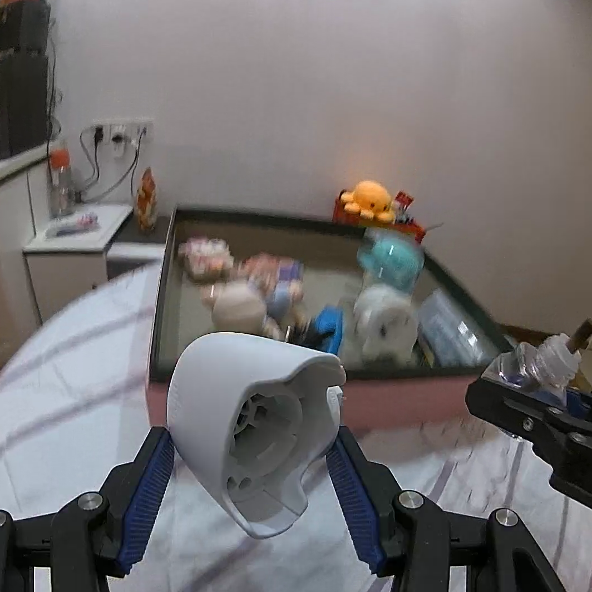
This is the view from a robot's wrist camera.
**Is the white plug at pixel <255, 424> more than 0.02 m wide, edge to edge? True or false?**
True

